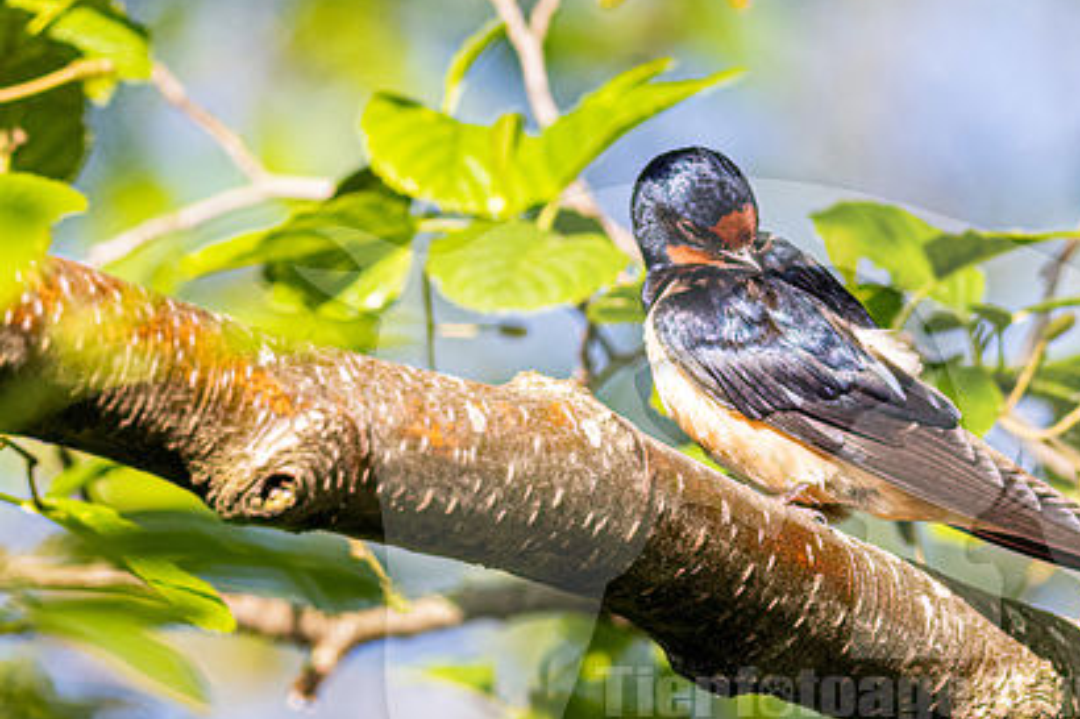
The overall length of the green leaf @ (509, 146) works out to 6.7cm.
